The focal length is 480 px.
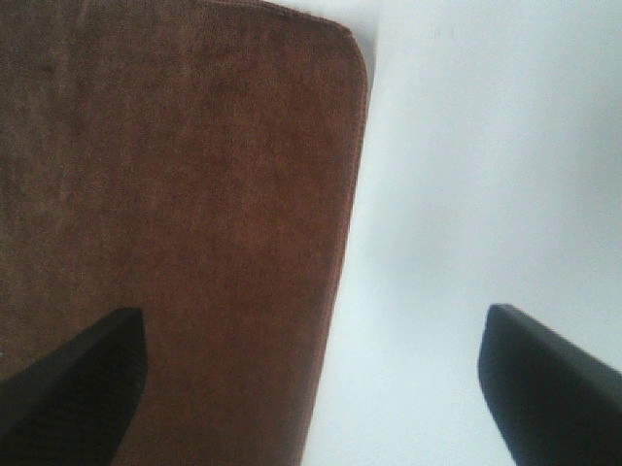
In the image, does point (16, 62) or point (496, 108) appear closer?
point (496, 108)

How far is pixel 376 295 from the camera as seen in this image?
0.810 feet

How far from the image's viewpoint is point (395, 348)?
24.6 centimetres

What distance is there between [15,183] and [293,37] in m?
0.19

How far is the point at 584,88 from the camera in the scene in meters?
0.22

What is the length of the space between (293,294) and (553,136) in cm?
14.6

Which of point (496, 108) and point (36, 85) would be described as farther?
point (36, 85)

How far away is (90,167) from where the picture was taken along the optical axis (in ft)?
0.93

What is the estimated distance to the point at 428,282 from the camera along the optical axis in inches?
9.46

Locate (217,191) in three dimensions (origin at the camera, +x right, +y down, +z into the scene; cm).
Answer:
(-5.1, -1.3, 26.2)

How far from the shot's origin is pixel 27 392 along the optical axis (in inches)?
3.09

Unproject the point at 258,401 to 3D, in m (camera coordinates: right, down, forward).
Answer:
(-0.029, 0.100, 0.262)

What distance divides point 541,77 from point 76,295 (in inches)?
10.83

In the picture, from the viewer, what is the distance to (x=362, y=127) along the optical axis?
0.24m

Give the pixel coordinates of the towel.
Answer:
(176, 223)

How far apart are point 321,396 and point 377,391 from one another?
0.098 ft

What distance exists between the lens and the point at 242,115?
256mm
